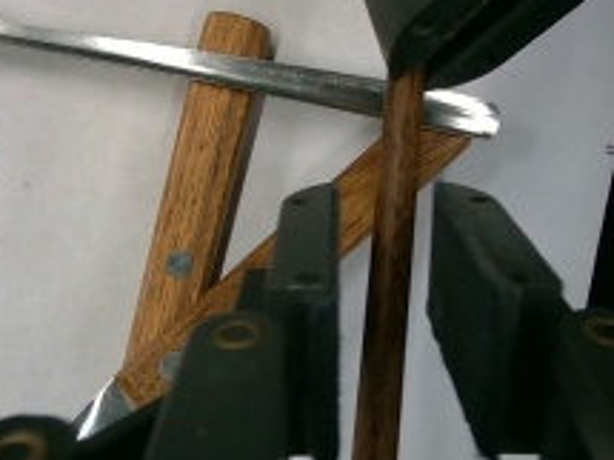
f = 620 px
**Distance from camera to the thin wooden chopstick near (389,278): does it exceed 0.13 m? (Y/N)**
N

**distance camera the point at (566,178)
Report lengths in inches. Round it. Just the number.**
6

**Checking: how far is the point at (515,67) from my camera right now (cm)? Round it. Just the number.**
16

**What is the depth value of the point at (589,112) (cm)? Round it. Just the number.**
16

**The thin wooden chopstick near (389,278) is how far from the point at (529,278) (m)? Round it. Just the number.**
0.02

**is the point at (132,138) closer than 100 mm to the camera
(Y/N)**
N

